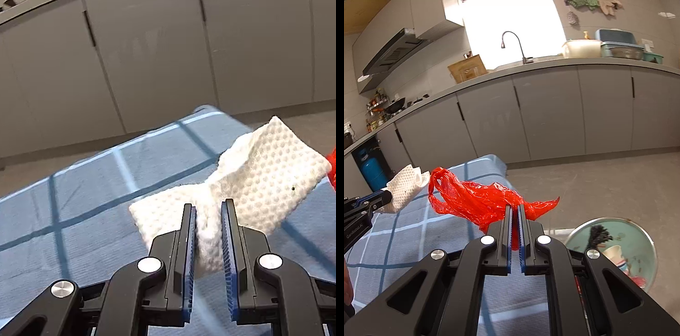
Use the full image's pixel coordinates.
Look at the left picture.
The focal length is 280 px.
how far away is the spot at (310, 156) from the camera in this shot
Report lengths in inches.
~5.1 inches
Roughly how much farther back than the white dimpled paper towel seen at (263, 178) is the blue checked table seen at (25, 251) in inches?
~6.3 inches
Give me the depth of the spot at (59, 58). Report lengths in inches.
~40.9 inches
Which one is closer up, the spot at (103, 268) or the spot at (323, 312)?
The spot at (323, 312)
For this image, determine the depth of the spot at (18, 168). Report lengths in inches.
~56.4 inches
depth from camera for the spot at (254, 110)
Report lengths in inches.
~45.3 inches
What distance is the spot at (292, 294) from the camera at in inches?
~2.4 inches
